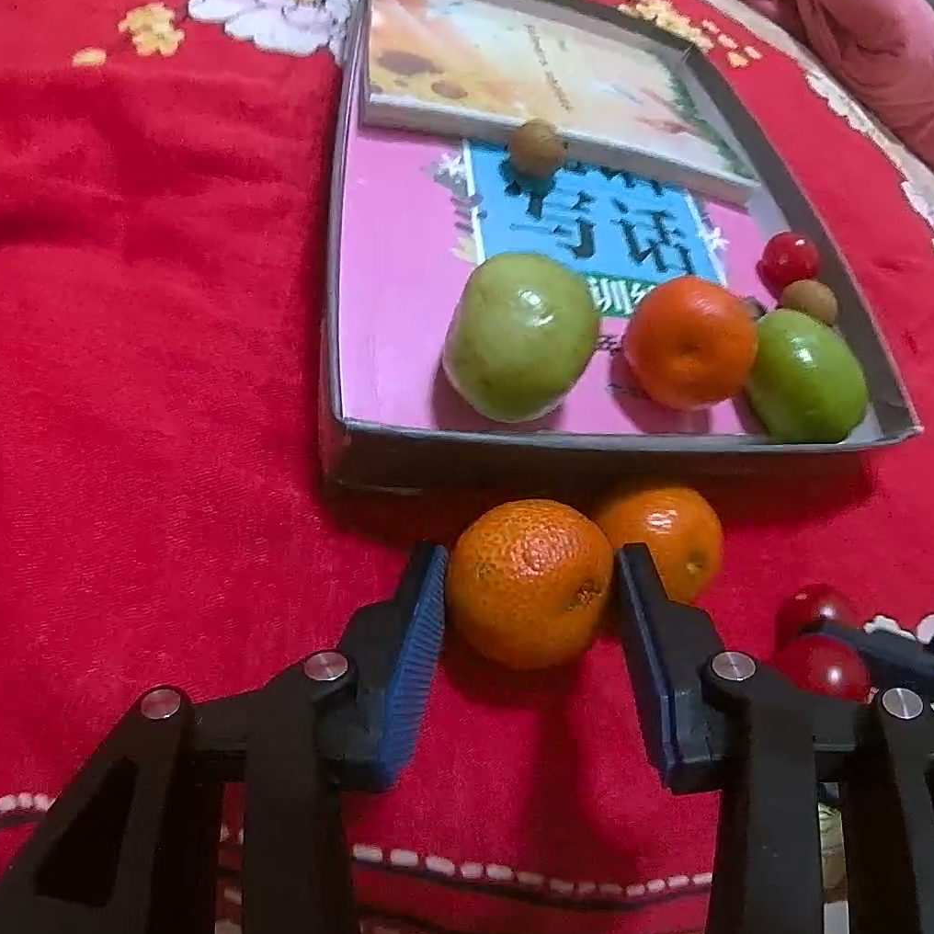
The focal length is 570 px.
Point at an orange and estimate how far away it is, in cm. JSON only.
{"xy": [529, 569], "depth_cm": 10.7}
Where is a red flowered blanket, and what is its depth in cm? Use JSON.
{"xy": [172, 84], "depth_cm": 15.8}
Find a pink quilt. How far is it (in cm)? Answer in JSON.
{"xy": [907, 87], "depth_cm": 51.8}
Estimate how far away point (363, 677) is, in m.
0.077
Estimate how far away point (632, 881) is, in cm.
12.0
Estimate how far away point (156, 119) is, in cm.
15.3
